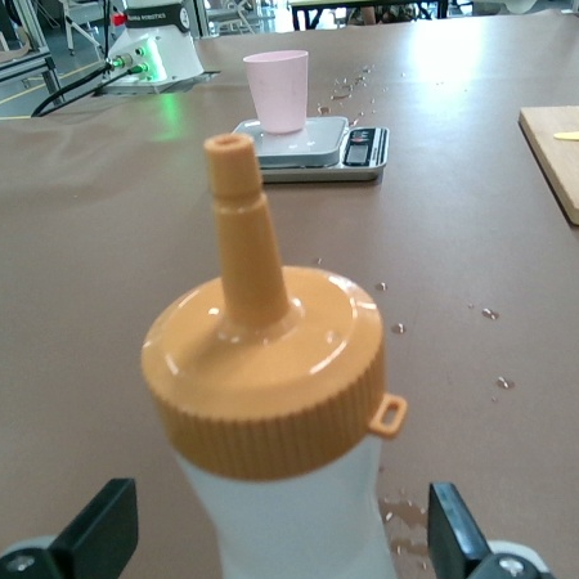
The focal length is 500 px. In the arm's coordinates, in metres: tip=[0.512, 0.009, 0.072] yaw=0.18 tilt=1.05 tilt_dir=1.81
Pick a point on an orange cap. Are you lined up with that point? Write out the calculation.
Orange cap: pixel (263, 363)
Spot straight below the gripper: (286, 492)
Gap right in the image ~ 0.008 m (measured parallel to the ground, though from here the point appears left of the landing spot)
Gap up in the image ~ -0.026 m (measured parallel to the ground, though from here the point appears above the landing spot)
Image right, in the arm's axes = (cos(yaw), sin(yaw)) = (cos(0.18), sin(0.18)) = (0.984, 0.179)
Image up, in the arm's axes = (-sin(yaw), cos(yaw)) = (-0.179, 0.984)
Move = gap right * image right + gap up * image up = 0.008 * (0.984, 0.179) + (-0.026) * (-0.179, 0.984) = (0.013, -0.024) m
New position = tip + move = (0.512, 0.009) + (0.013, -0.024) = (0.525, -0.015) m
Length of the move = sqrt(0.013**2 + (-0.024)**2) = 0.027 m
Lined up (within 0.02 m)? 0.027 >= 0.02, so no
